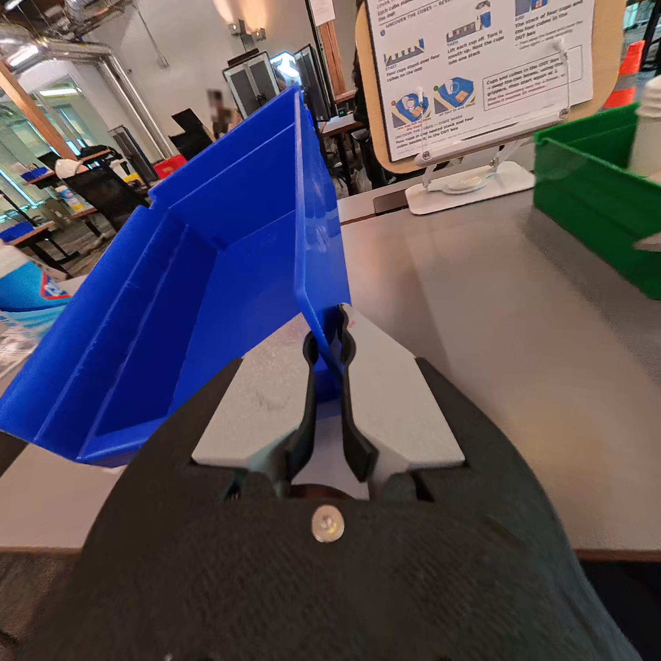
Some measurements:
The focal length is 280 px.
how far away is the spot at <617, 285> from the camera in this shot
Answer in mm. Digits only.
298
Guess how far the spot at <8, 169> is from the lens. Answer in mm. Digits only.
4635
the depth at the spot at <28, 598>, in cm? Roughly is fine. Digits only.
100
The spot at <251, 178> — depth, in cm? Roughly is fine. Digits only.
31
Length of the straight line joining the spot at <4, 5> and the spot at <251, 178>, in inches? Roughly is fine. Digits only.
276
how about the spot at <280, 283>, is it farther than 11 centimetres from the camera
yes
